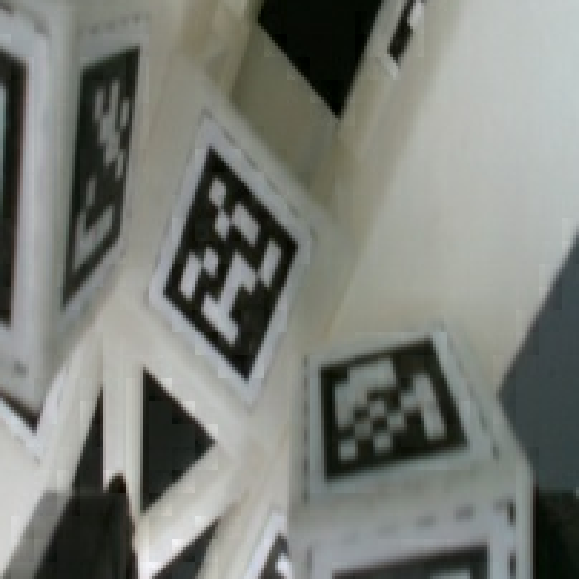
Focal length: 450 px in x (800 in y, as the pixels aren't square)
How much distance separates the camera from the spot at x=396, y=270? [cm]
8.4 centimetres.
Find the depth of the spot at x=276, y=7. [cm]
17.0 centimetres.
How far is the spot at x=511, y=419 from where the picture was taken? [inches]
7.8 inches.
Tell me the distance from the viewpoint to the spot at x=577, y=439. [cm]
19.9 centimetres.
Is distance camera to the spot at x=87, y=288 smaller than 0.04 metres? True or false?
False.
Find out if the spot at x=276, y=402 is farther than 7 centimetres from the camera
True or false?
True.
